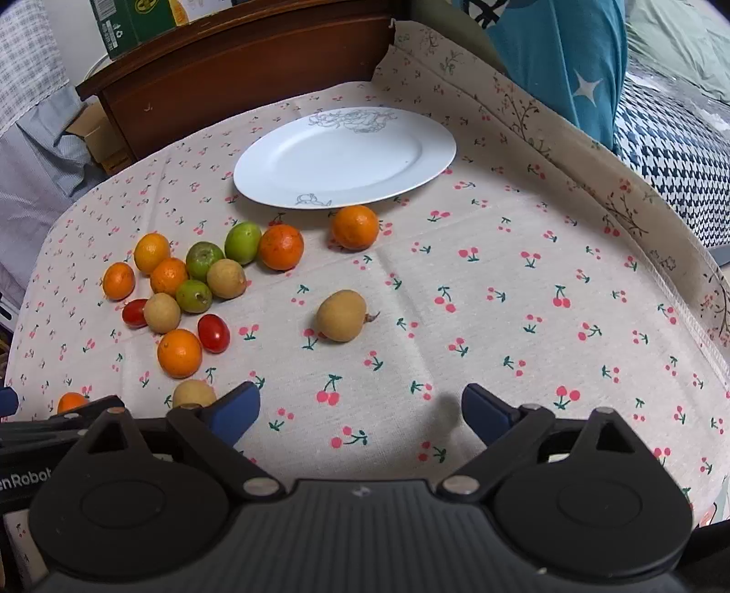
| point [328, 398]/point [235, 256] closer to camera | Point [328, 398]. |
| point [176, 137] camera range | 411 millimeters. |
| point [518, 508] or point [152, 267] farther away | Point [152, 267]. |
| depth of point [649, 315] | 168 millimeters. |
